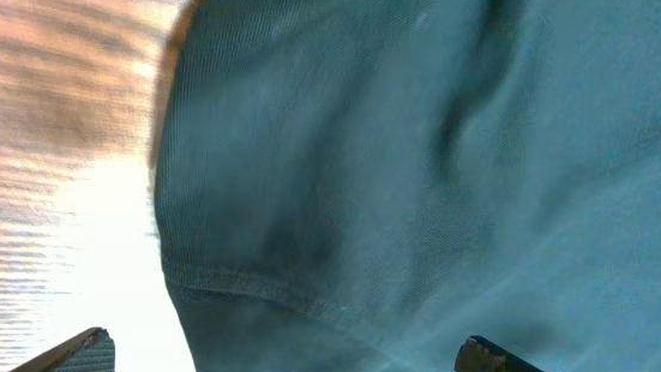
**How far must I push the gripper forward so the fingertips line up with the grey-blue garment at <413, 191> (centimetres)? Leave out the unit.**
7.7

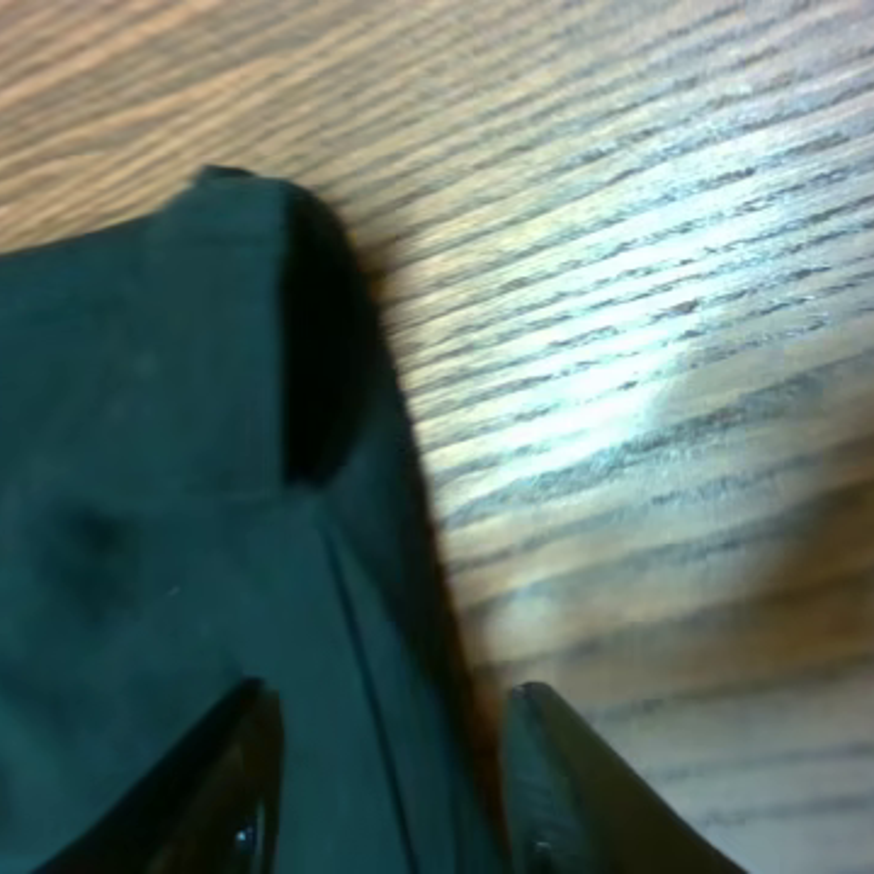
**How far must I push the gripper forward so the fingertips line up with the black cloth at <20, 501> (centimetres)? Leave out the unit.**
7.7

